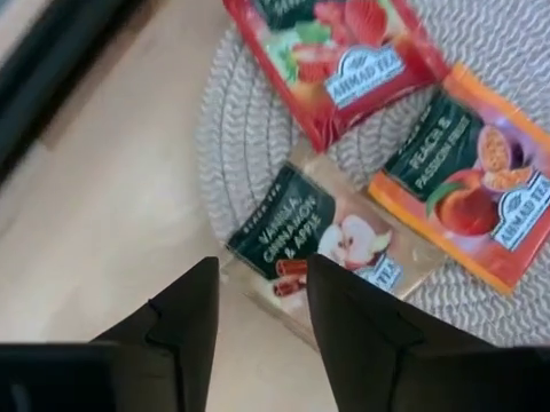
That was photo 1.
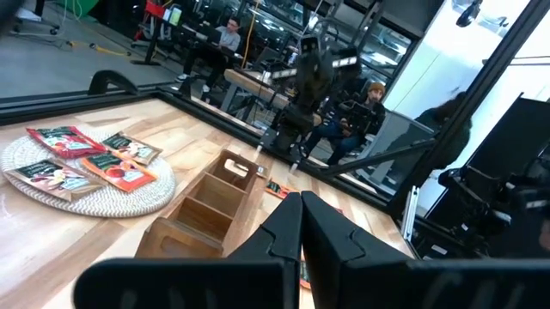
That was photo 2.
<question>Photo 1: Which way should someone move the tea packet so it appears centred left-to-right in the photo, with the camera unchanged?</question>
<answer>left</answer>
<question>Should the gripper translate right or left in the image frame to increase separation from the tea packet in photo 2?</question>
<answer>right</answer>
